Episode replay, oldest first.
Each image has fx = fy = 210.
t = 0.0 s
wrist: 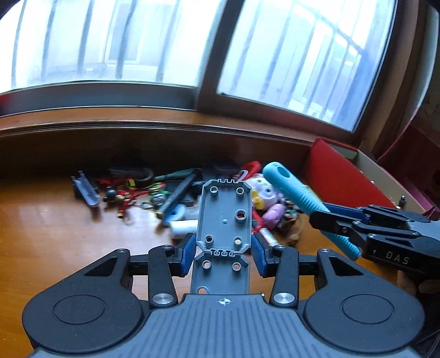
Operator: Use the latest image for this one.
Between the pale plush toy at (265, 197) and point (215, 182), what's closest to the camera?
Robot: point (215, 182)
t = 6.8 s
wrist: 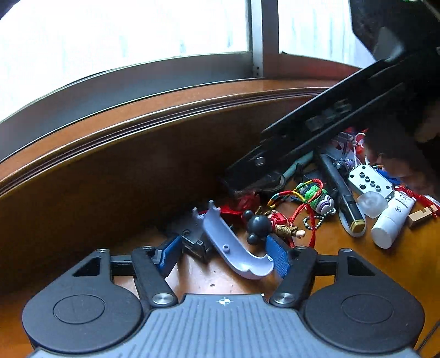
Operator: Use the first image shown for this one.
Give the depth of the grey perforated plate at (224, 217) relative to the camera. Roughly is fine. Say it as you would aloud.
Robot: sixteen centimetres
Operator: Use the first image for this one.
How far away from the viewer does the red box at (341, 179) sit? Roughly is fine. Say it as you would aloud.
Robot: forty-four centimetres
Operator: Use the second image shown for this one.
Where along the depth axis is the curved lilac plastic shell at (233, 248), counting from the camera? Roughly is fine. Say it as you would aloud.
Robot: fourteen centimetres
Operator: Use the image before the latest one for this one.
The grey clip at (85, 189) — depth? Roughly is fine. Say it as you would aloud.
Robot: twenty-eight centimetres
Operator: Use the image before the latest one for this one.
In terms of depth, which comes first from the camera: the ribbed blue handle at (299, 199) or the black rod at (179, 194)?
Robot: the ribbed blue handle
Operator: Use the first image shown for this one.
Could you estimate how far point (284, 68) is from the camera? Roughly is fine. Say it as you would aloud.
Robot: sixty-two centimetres
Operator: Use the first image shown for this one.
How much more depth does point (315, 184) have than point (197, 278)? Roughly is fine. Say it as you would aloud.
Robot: thirty-eight centimetres
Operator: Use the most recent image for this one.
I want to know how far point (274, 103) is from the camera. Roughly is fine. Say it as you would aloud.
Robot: twenty-three centimetres
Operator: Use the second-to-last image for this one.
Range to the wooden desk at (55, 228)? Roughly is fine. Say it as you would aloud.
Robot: twenty-two centimetres
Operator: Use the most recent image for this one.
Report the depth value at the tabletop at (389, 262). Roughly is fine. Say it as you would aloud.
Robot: thirteen centimetres
